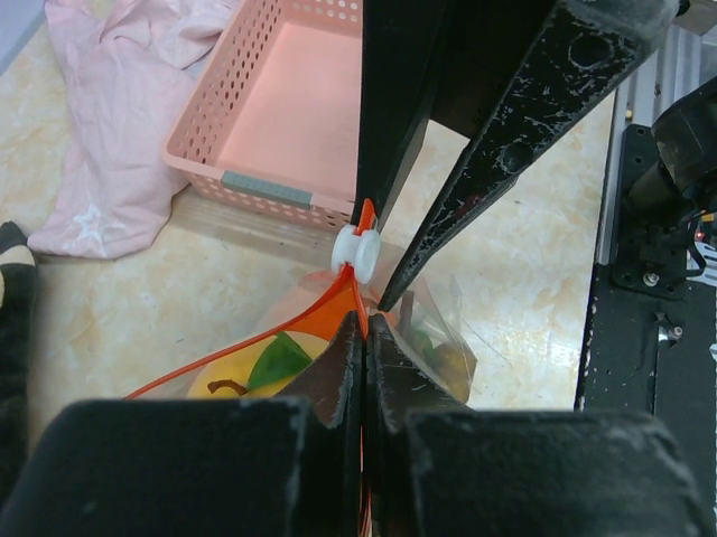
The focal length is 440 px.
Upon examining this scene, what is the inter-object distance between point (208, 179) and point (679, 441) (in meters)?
0.477

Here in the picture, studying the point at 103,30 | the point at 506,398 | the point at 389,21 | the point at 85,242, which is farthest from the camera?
the point at 103,30

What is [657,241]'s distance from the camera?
42.9 centimetres

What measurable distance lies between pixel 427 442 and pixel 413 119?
0.106 metres

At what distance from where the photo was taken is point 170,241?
44.1 cm

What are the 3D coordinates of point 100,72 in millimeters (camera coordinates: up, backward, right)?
(197, -433, -264)

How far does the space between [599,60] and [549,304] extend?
1.198 feet

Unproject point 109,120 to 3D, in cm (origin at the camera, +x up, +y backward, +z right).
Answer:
(14.5, -42.2, -24.8)

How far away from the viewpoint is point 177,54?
0.451m

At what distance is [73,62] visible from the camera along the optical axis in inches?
18.56

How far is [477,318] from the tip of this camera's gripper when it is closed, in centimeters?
28.9

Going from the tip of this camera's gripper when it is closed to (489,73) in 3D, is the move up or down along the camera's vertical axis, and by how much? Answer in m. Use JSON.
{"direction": "up", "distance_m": 0.076}

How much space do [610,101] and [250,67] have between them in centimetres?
42.0

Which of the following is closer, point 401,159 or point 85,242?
point 401,159

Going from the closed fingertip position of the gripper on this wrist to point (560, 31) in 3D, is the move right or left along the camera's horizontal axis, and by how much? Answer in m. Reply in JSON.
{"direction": "right", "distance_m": 0.039}

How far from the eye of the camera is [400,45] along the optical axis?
10.8 cm

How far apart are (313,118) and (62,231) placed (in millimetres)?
280

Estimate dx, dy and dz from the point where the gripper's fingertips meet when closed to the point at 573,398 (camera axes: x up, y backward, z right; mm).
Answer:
(-98, -241, 187)

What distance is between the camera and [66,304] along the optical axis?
416 mm

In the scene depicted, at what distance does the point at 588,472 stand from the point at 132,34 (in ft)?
1.865

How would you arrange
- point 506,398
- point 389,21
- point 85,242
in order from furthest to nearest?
point 85,242 → point 506,398 → point 389,21

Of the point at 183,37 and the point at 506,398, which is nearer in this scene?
the point at 506,398

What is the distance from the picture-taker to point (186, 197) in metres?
0.458

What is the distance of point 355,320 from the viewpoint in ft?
0.455

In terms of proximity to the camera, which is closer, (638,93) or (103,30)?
(103,30)

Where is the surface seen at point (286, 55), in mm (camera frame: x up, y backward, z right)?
(259, -526, -94)

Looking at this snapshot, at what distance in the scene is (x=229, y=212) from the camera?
45.4cm
